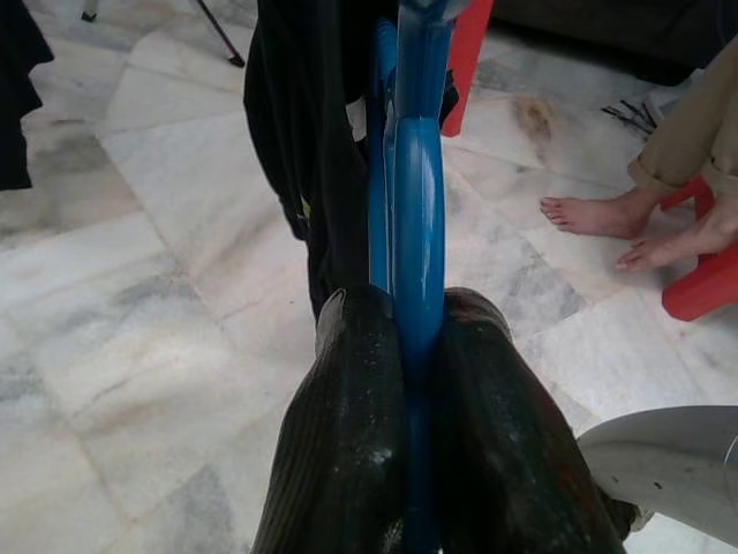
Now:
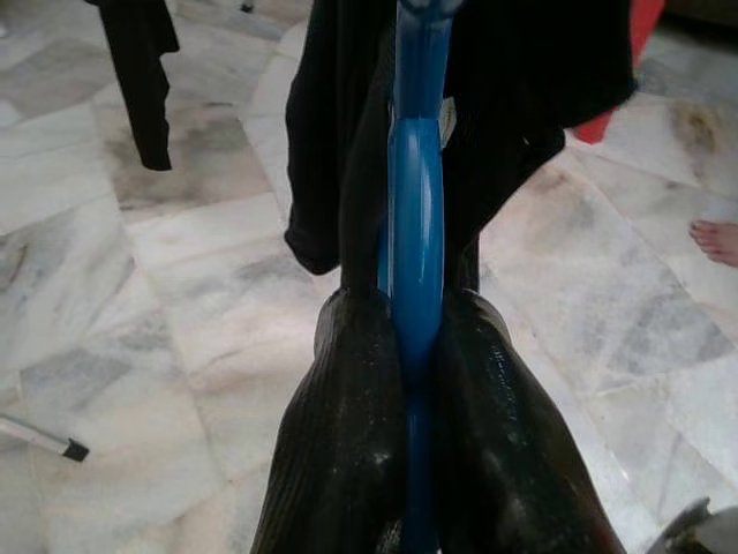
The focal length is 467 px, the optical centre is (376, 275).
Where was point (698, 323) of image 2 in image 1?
[556, 286]
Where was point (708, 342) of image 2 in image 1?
[566, 301]
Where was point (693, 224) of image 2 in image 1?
[542, 201]
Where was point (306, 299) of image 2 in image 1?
[194, 316]
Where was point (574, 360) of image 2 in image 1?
hidden
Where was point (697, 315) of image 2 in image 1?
[555, 279]
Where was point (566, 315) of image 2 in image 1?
hidden
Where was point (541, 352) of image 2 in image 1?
hidden
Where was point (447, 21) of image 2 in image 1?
on the gripper
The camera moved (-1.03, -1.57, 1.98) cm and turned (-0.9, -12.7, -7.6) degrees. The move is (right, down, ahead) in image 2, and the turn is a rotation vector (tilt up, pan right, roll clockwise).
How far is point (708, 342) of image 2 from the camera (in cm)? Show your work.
In image 1: (566, 301)
Lens distortion: small
Without the rotation = (566, 301) rotated by (0.9, 12.7, 7.6) degrees = (695, 332)
Shift in x = 695 - 708 = -13 px
Pixels from centre = 695 - 376 = 319 px
Depth = (focal length × move right - pixels from centre × move ahead) / shift = (467 × (-1.03) - 319 × 1.98) / (-13) = (-481.01 - 631.62) / (-13) = -1112.63 / (-13) = 85.6 cm
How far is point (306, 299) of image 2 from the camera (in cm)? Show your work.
In image 1: (194, 316)
Lens distortion: small
Without the rotation = (194, 316) rotated by (0.9, 12.7, 7.6) degrees = (302, 290)
Shift in y = 290 - 299 = -9 px, too small to triangulate
Estimated depth ≈ 86.7 cm
